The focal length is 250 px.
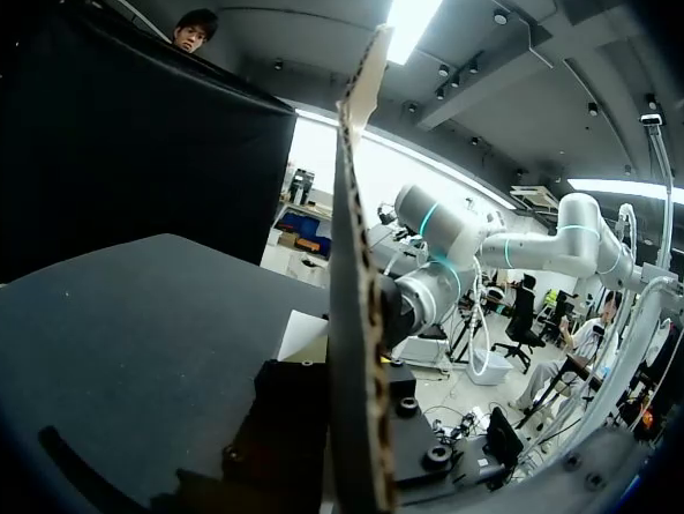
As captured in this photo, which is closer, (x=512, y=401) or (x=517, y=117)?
(x=512, y=401)

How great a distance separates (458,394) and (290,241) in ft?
11.460

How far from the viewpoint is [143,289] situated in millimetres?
345

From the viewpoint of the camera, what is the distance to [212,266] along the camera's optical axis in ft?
1.912

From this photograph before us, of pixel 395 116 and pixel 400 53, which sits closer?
pixel 400 53

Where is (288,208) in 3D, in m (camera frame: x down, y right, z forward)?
(-0.895, -0.979, 4.372)

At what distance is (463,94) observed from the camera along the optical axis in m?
2.350

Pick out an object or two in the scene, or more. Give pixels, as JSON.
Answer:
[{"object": "lid", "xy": [356, 327]}]

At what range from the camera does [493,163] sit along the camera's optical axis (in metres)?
4.307

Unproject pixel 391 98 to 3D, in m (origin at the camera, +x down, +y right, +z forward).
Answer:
(-3.066, 0.986, 3.955)

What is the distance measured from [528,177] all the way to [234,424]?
5.994 metres

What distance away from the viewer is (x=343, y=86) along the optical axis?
3903 millimetres

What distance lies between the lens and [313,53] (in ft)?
9.866

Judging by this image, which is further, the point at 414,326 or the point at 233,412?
the point at 414,326

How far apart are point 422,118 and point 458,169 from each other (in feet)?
4.375

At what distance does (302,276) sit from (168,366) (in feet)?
7.082

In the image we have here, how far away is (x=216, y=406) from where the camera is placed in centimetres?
21.6

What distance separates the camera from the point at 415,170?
4.681 meters
